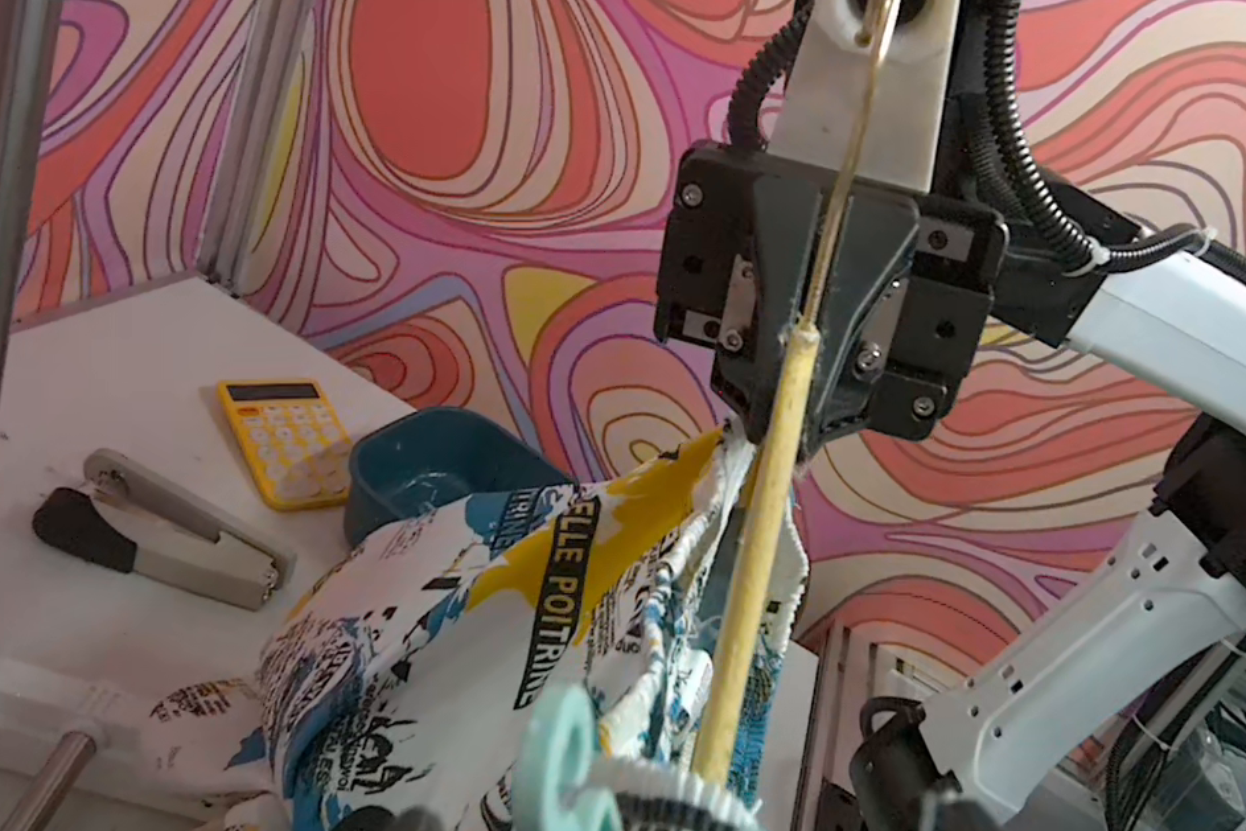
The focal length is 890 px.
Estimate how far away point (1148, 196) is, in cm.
70.9
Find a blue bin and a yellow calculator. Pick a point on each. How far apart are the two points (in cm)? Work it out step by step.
Blue bin: pixel (438, 455), depth ≈ 78.3 cm
Yellow calculator: pixel (297, 444), depth ≈ 73.4 cm
Gap in the image plane ≈ 10.3 cm
Depth gap = 78.3 - 73.4 = 4.9 cm
Straight-line distance = √(gap in the image plane² + depth gap²) = √(10.3² + 4.9²) = 11.4 cm
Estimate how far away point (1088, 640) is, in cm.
49.8
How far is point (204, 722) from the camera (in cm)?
46.0
